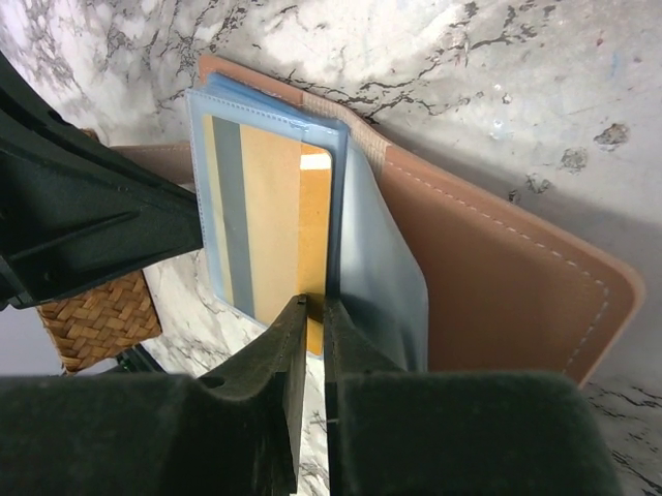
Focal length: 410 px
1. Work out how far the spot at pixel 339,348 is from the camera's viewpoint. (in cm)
roughly 9.4 cm
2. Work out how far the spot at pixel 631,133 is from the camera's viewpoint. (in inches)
roughly 2.8 in
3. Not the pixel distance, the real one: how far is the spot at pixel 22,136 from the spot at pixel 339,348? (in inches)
roughly 5.5 in
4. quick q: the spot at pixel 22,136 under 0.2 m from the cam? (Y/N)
Y
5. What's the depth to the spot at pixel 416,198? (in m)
roughly 0.104 m
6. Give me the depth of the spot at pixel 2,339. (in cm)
roughly 67.1 cm
